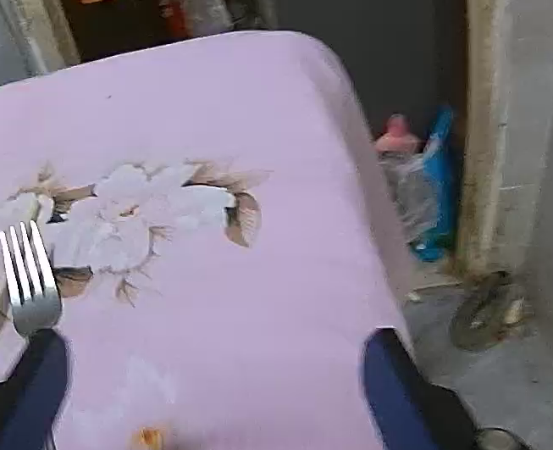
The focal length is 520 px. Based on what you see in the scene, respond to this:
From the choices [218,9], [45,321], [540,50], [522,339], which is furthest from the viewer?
[218,9]

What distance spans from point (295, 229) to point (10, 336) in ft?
0.453

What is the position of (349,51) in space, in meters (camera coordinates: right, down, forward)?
(0.173, -0.393, 1.138)

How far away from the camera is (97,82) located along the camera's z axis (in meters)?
0.389

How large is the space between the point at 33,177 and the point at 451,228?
0.979 metres

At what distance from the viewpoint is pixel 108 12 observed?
54.18 inches

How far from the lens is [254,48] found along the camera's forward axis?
1.250 feet

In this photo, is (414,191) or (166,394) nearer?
(166,394)

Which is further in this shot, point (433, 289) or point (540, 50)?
point (433, 289)

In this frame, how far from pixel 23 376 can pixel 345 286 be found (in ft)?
0.463

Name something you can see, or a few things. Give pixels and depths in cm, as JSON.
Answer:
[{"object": "fork", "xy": [38, 309], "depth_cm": 21.7}]

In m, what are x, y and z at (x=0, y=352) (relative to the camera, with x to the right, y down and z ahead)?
(-0.118, 0.057, 0.198)

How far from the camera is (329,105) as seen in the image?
31.5cm

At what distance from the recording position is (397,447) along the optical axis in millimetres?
93

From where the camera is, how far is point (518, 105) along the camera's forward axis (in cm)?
81.1

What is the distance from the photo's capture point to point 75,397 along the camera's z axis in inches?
6.92

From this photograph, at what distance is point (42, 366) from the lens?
0.094 meters

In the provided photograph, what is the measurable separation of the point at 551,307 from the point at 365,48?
2.264 feet
